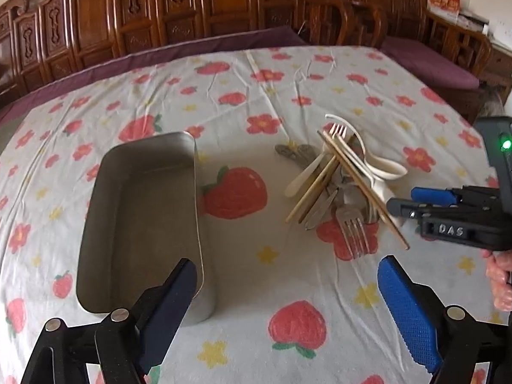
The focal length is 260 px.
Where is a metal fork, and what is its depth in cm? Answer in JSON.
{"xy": [351, 220], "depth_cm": 26.6}
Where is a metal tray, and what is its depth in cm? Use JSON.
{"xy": [144, 222], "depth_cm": 26.5}
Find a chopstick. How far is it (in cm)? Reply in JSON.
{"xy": [327, 139], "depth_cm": 36.4}
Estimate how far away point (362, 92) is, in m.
0.484
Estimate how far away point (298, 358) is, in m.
0.187
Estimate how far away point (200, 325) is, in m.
0.201
